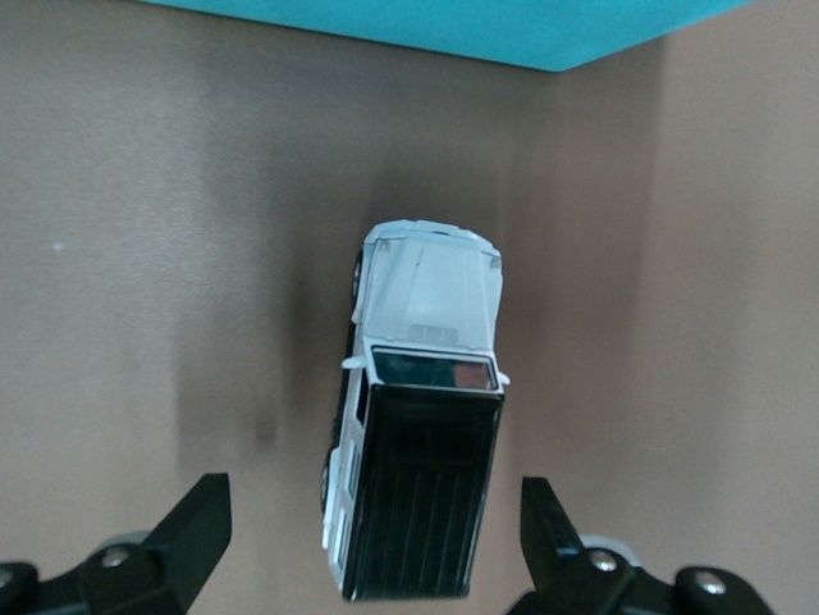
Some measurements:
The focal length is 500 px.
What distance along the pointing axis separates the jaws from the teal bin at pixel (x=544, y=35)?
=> approximately 0.006 m
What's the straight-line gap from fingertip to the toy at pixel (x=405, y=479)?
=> approximately 0.018 m
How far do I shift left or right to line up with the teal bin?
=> right by 0.052 m
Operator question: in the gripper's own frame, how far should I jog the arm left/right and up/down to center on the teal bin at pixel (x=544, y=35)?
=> right by 0.052 m / up by 0.146 m
